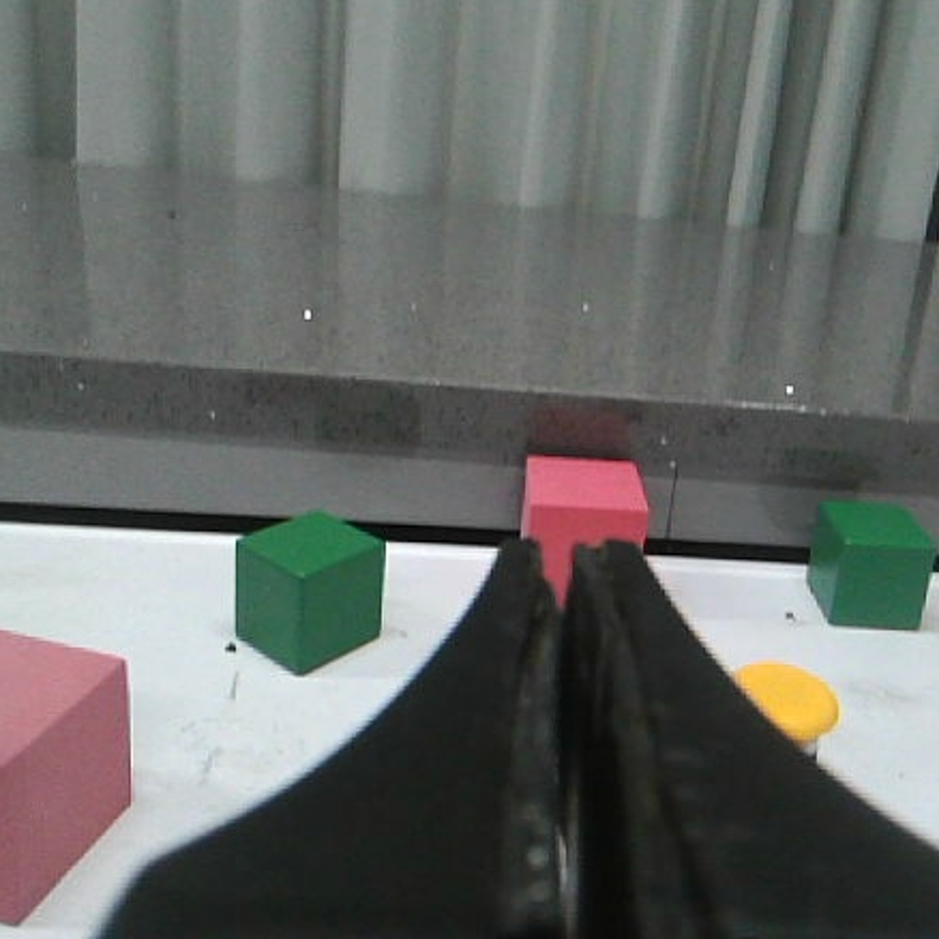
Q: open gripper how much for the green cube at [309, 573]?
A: Approximately 6.3 centimeters.
